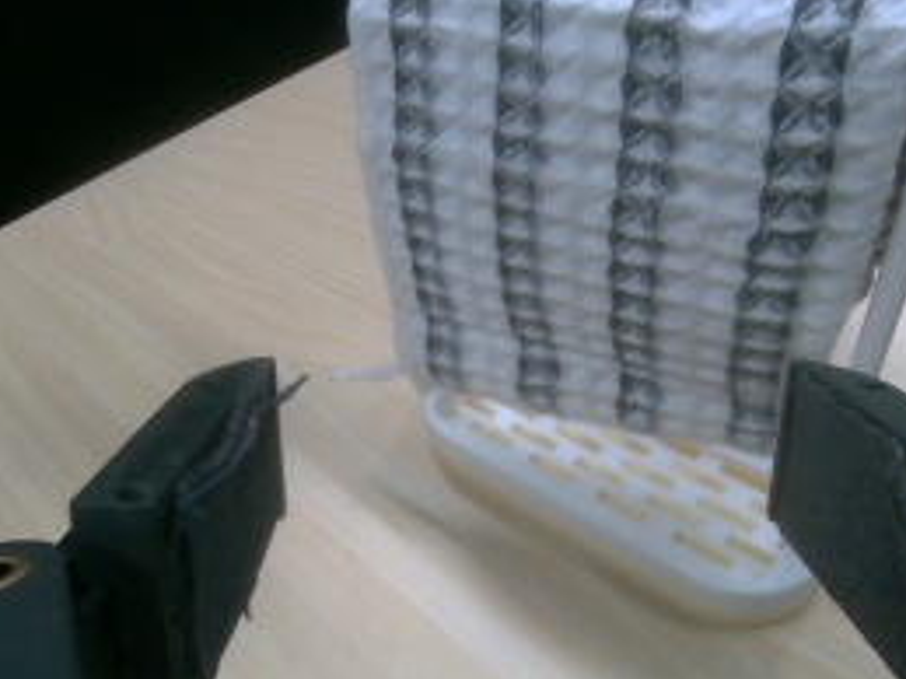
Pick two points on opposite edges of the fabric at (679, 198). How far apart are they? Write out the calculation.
Physical span: about 13.9 cm
Endpoints: (365, 175), (888, 214)
Apparent span = sqrt((888 - 365)^2 + (214 - 175)^2) = 524 px
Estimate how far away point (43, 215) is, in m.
0.53
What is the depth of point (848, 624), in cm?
25.1
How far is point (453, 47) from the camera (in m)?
0.19
